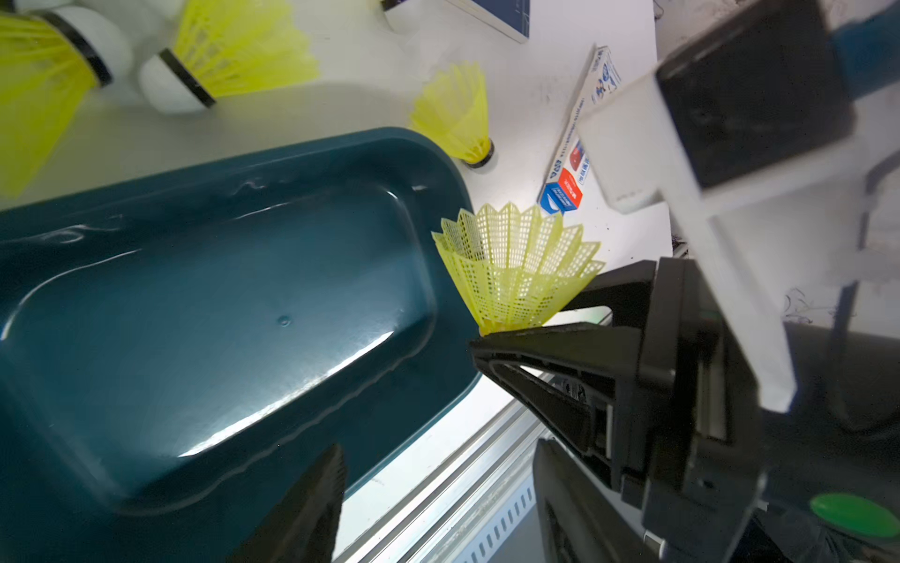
am i left of the small blue-and-red card pack at (573,160)
True or false?
=> true
In the end effector's frame, what's the up/down move from the current aim to the small blue-and-red card pack at (573,160)?
=> 4.0 cm up.
Give me the depth of the small blue-and-red card pack at (573,160).
=> Roughly 34.1 cm.
can u tell if the box at (225,319) is left or right of gripper
=> Confirmed: left.
Give the along-axis distance from the fingertip plane to the box at (225,319).
=> 9.2 cm or so.
